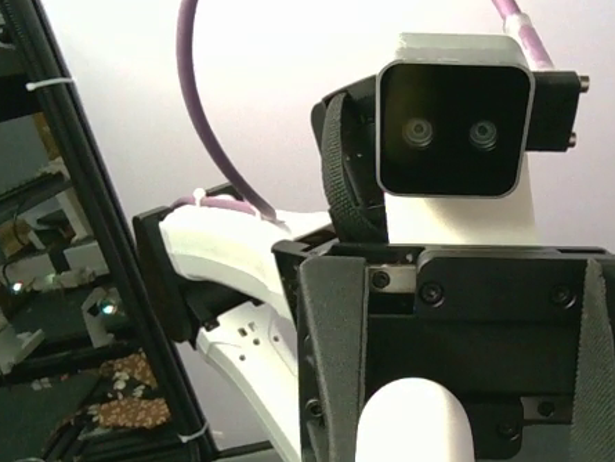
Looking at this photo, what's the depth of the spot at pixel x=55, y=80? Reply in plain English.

In this image, the depth of the spot at pixel x=55, y=80 is roughly 67.8 centimetres.

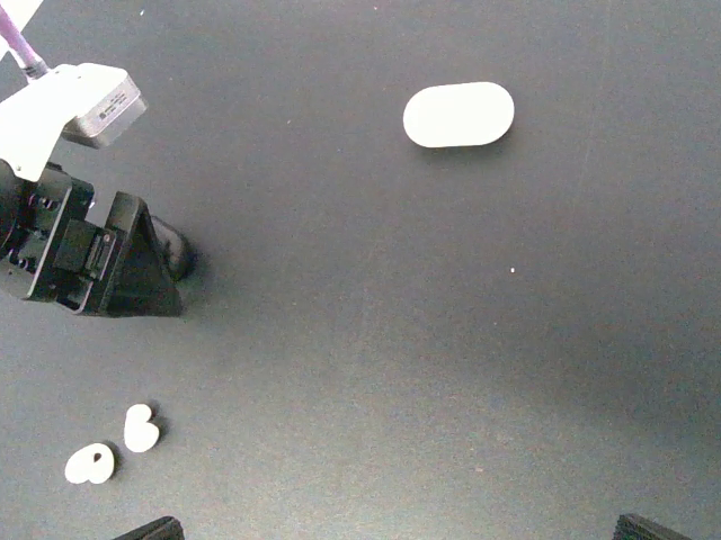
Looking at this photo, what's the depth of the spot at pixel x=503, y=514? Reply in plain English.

In this image, the depth of the spot at pixel x=503, y=514 is roughly 21.8 centimetres.

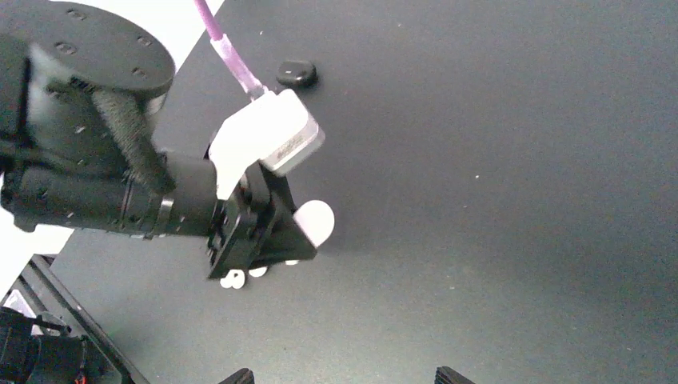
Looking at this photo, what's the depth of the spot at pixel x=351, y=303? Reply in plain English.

In this image, the depth of the spot at pixel x=351, y=303 is roughly 31.9 centimetres.

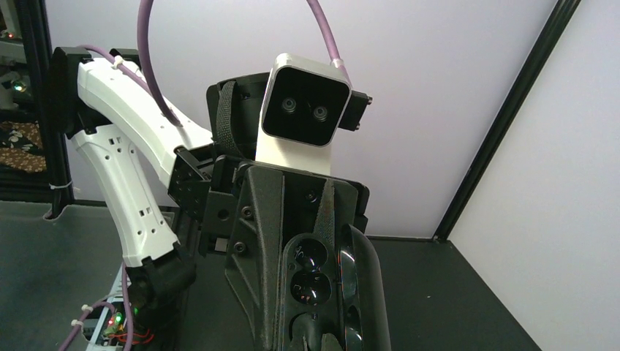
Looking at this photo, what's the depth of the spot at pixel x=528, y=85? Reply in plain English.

In this image, the depth of the spot at pixel x=528, y=85 is roughly 75.4 centimetres.

